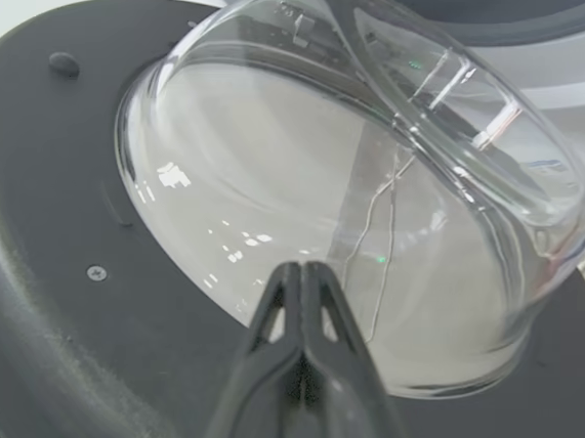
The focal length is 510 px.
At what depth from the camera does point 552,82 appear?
1.579 feet

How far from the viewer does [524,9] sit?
45.3 cm

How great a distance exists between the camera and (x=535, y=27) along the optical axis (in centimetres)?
44.1

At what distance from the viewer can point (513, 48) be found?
46.0 centimetres

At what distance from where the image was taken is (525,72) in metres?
0.48

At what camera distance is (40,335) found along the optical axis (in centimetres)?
16.6

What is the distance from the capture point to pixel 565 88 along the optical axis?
482mm

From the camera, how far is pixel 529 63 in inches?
18.53
